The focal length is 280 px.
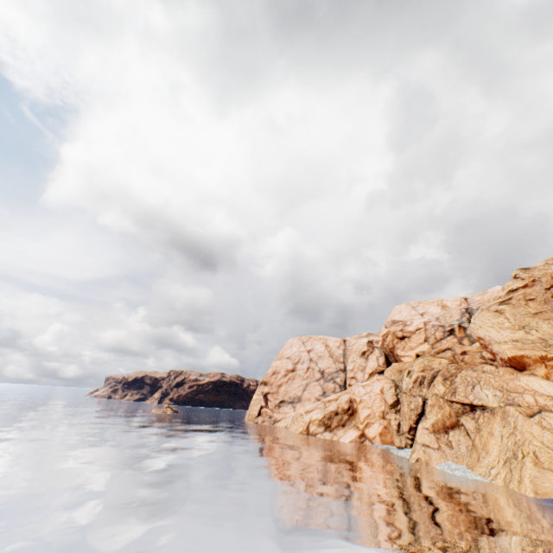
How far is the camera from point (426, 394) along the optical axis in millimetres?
43031

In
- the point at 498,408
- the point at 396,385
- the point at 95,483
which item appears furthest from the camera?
the point at 396,385

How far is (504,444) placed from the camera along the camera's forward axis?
32.0 meters

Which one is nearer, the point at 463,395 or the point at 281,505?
the point at 281,505

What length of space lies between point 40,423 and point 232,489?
149ft

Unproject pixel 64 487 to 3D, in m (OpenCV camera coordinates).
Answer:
(-15.12, 15.05, 19.70)

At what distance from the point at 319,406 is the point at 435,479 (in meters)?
34.7

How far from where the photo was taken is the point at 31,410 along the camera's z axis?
212ft

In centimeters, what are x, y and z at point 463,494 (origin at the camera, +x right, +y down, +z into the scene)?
(1669, 1947, 2467)

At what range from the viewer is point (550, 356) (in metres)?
37.5

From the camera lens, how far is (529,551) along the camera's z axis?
602 inches

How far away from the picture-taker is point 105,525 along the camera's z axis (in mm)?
14781

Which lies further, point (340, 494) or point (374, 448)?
point (374, 448)

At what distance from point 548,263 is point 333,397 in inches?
1892

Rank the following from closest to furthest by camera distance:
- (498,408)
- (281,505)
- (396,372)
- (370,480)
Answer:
(281,505) → (370,480) → (498,408) → (396,372)

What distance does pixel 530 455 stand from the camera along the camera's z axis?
1137 inches

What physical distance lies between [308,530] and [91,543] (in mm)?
11078

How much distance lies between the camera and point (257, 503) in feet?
63.7

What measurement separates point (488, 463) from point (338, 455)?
17296mm

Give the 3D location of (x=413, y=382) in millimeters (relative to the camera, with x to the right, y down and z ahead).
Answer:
(22289, 17227, 45000)

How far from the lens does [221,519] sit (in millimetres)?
16500

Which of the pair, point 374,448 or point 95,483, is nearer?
point 95,483

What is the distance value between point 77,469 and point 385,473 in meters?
30.0
